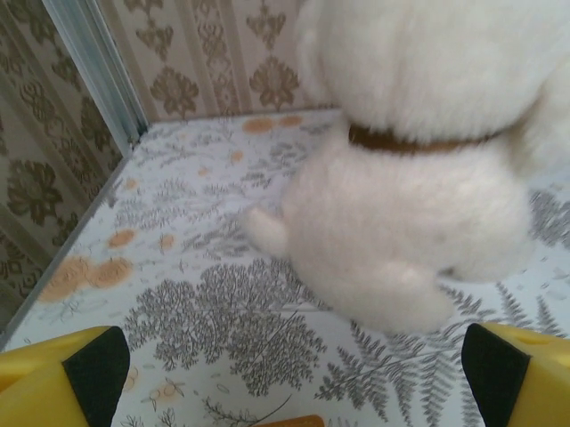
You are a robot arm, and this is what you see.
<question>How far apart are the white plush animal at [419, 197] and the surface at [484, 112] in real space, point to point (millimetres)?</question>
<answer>45 millimetres</answer>
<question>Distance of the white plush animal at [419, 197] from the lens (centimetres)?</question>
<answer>16.4 centimetres</answer>
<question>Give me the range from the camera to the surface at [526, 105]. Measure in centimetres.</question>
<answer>13.3 centimetres</answer>
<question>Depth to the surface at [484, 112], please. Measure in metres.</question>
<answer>0.137 metres</answer>
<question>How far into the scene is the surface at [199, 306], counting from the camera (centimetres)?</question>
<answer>25.2 centimetres</answer>
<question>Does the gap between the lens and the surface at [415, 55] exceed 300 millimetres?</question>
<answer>no</answer>
